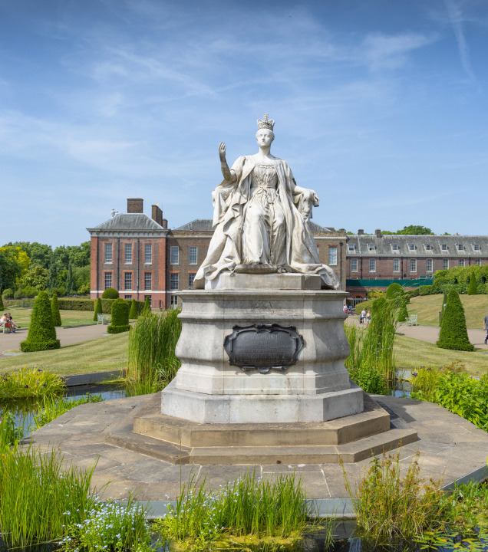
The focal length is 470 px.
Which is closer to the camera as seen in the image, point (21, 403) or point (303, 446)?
point (303, 446)

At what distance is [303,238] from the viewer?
5.96 m

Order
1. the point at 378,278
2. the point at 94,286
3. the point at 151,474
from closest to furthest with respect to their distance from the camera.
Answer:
the point at 151,474, the point at 94,286, the point at 378,278

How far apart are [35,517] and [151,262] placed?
49148 millimetres

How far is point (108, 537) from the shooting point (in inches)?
119

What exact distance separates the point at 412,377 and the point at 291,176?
15.0 ft

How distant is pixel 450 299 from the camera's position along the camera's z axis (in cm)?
1698

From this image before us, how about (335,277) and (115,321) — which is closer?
(335,277)

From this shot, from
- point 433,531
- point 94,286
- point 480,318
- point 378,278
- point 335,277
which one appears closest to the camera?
point 433,531

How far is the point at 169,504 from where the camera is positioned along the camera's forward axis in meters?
3.43

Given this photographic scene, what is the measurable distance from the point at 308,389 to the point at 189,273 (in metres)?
47.5

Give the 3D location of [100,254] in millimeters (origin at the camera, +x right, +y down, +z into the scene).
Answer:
(-15685, -2300, 50906)

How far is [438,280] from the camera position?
4941 centimetres

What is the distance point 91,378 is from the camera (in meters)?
9.77

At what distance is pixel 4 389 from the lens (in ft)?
25.9

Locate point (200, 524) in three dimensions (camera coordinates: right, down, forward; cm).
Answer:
(-29, 165, 310)

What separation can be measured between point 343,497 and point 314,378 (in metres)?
1.56

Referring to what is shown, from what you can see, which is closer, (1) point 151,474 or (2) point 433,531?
(2) point 433,531

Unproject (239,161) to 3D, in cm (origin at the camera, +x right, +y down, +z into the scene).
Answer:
(-7, -150, 612)

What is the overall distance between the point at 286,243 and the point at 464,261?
212 feet

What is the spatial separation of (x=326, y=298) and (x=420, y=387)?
3743 mm

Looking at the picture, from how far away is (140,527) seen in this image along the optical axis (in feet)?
10.1

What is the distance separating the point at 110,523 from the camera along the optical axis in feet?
9.94
